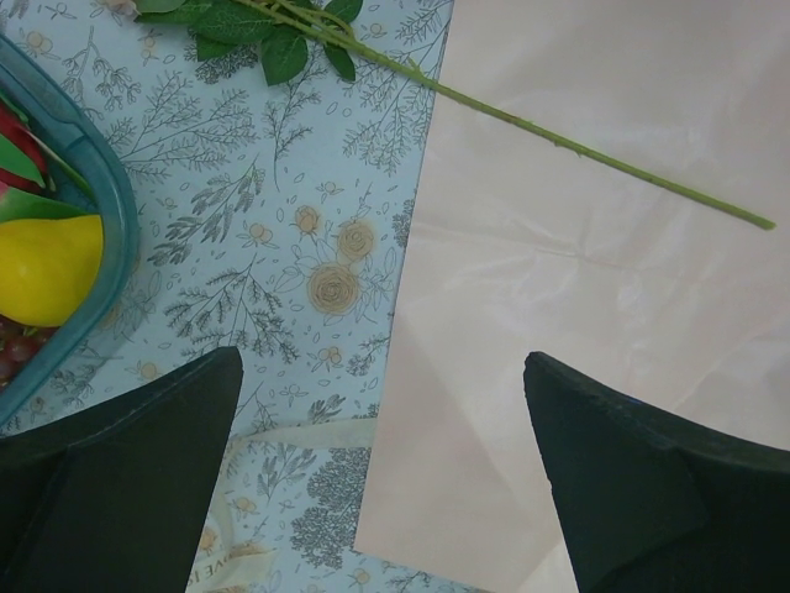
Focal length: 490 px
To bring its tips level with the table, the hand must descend 225 millimeters.
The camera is 371 millimeters above the table.
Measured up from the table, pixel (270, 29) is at 22 millimeters.
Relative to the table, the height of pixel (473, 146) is 0 millimeters.
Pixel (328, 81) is 0 millimeters above the table.
